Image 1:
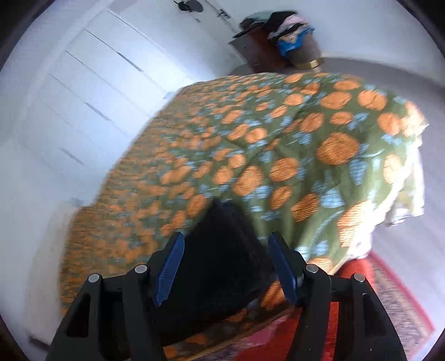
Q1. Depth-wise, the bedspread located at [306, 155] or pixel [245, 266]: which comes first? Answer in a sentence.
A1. Comparing the bedspread located at [306, 155] and pixel [245, 266], the smaller distance from the camera belongs to pixel [245, 266].

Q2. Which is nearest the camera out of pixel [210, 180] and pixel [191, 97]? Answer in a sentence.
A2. The nearer to the camera, of pixel [210, 180] and pixel [191, 97], is pixel [210, 180].

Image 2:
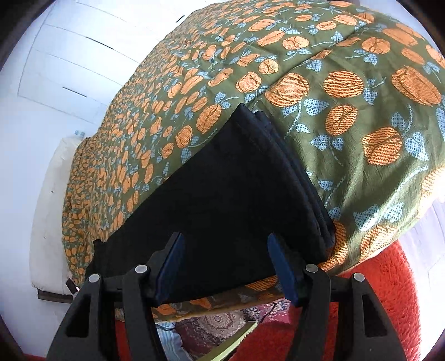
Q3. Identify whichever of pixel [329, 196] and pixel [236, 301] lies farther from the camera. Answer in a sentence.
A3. Comparing pixel [329, 196] with pixel [236, 301], the object at greater depth is pixel [236, 301].

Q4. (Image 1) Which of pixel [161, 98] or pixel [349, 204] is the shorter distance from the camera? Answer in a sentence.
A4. When pixel [161, 98] and pixel [349, 204] are compared by distance to the camera, the closer is pixel [349, 204].

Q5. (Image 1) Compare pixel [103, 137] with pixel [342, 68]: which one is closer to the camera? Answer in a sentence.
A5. Comparing pixel [103, 137] and pixel [342, 68], the smaller distance from the camera belongs to pixel [342, 68].

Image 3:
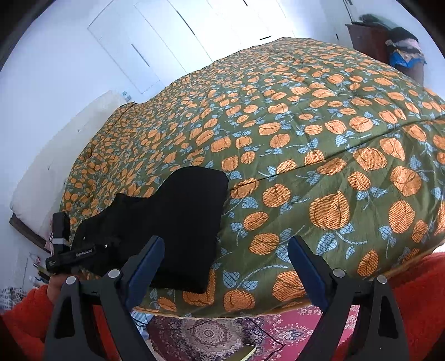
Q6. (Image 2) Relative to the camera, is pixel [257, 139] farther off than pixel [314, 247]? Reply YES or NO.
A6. YES.

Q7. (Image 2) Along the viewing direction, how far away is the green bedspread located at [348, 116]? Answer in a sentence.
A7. Along the camera's viewing axis, the green bedspread located at [348, 116] is 9.1 cm out.

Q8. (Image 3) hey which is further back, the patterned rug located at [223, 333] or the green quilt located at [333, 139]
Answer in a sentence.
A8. Of the pair the patterned rug located at [223, 333] and the green quilt located at [333, 139], the one farther out is the patterned rug.

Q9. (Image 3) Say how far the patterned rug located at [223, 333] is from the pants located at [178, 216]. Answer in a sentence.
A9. From the patterned rug located at [223, 333] to the pants located at [178, 216] it is 56.9 cm.

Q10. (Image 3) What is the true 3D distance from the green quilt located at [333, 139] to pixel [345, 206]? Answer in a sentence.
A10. The real-world distance between the green quilt located at [333, 139] and pixel [345, 206] is approximately 12.2 cm.

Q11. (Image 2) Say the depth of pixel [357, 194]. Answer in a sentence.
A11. Relative to the camera, pixel [357, 194] sits at a depth of 8.2 cm.

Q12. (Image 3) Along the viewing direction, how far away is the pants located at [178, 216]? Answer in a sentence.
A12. The estimated depth of the pants located at [178, 216] from the camera is 23.7 cm.

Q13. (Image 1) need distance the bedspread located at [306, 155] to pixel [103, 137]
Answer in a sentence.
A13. A string stretched from the bedspread located at [306, 155] to pixel [103, 137] would measure 249.1 cm.

